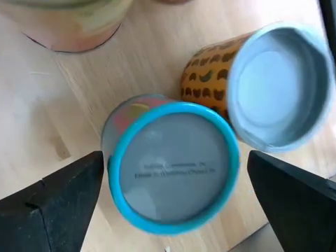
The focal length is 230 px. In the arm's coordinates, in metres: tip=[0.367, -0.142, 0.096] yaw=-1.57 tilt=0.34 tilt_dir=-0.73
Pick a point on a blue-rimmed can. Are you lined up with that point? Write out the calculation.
Blue-rimmed can: pixel (172, 164)
Spot straight below the gripper: (180, 165)
Gap right in the image ≈ -0.005 m
Gap up in the image ≈ 0.001 m
Image right, in the arm's axes = (cos(yaw), sin(yaw)) = (cos(-1.57), sin(-1.57)) = (0.001, -1.000)
Image up, in the arm's axes = (-sin(yaw), cos(yaw)) = (1.000, 0.001)
Move = gap right · image right + gap up · image up = -0.005 · (0.001, -1.000) + 0.001 · (1.000, 0.001) = (0.001, 0.005) m
Goal = tip + move = (0.367, -0.142) + (0.001, 0.005) = (0.368, -0.137) m
Distance to move = √(0.001² + 0.005²) = 0.005 m
Lined up (within 0.02 m)? 0.005 < 0.02, so yes
